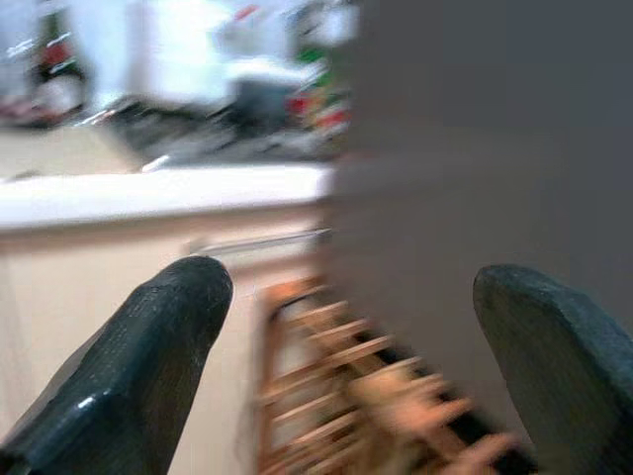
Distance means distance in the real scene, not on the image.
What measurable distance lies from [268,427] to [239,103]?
650 mm

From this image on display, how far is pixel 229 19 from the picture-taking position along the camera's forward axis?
0.84m

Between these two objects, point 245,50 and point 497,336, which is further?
point 245,50

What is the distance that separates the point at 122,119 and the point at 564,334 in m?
0.90

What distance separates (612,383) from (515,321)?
2.4cm

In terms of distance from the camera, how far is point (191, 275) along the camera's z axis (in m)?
0.08

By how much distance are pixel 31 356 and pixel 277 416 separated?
36.4cm

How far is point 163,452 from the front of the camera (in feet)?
0.23

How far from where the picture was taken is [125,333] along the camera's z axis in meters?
0.06

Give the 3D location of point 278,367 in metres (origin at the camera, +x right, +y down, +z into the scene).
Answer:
(-0.066, 0.208, 0.644)

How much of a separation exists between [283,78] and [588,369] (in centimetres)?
85.2

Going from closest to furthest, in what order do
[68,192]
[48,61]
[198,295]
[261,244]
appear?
1. [198,295]
2. [68,192]
3. [261,244]
4. [48,61]

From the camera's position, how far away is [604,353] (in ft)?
0.20

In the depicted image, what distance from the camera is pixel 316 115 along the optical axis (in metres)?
0.91

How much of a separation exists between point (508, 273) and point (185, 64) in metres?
0.81

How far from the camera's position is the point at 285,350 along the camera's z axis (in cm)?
61.7

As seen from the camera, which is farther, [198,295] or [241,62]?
[241,62]

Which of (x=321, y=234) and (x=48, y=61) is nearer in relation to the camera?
(x=321, y=234)

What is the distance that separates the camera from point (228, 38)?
2.625 feet

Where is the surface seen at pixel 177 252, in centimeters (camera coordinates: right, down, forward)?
(-17.6, 1.9, 49.8)

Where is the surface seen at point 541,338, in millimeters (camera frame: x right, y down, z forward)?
(41, 19, 75)

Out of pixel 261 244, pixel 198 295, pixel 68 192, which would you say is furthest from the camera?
pixel 261 244

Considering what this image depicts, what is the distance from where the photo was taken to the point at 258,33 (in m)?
0.87
